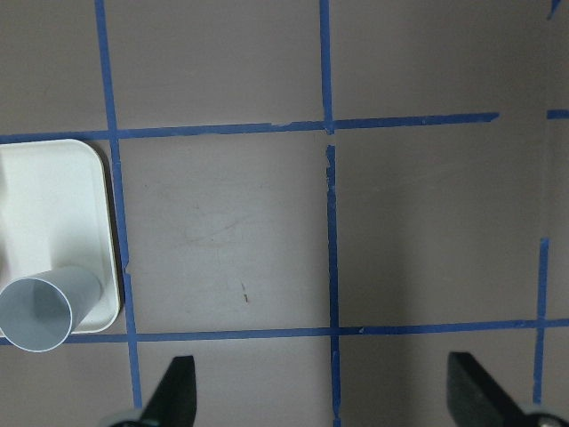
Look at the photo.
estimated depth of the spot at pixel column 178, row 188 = 0.467 meters
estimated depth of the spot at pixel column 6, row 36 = 0.446 meters
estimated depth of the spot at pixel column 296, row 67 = 0.446 meters
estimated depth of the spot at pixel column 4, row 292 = 0.399 meters
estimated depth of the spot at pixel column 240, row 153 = 0.460 meters
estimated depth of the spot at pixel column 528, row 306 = 0.479 meters
